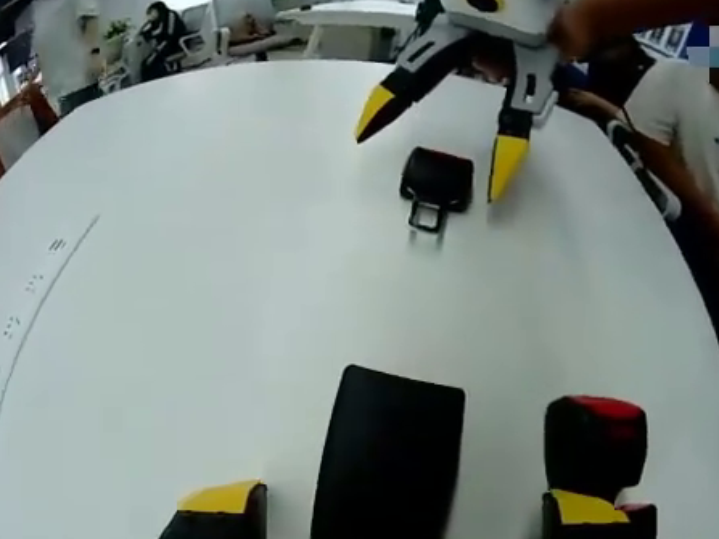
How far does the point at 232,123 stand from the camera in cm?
33.2

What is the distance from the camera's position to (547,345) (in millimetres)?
168

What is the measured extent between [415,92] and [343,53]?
2.264 metres

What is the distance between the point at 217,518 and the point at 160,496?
0.065m

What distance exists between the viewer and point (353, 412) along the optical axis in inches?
4.44

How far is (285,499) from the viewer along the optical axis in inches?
4.46

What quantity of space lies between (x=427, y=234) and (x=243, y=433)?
0.526 feet

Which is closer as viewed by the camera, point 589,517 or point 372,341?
point 589,517

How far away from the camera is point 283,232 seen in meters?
0.214

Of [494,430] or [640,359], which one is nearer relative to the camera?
[494,430]

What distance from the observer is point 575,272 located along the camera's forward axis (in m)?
0.210

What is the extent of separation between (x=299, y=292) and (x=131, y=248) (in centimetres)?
13.6

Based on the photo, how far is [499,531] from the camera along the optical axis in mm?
104

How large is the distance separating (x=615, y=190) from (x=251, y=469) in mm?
434

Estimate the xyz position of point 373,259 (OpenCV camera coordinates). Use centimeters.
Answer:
(0.8, -0.6, 20.2)

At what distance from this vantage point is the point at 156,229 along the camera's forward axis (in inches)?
8.54

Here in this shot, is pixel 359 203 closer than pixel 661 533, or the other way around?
pixel 661 533

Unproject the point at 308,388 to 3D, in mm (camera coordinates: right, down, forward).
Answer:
(-24, 53, 147)

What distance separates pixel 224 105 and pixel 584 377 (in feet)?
1.493

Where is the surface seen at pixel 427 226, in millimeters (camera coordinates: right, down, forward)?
(44, -29, 221)

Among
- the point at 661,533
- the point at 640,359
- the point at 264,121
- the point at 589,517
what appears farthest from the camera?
the point at 264,121

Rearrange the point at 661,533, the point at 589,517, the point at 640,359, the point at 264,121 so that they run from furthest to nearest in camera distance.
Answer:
the point at 264,121
the point at 640,359
the point at 661,533
the point at 589,517

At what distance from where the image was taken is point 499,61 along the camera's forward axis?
0.228 metres
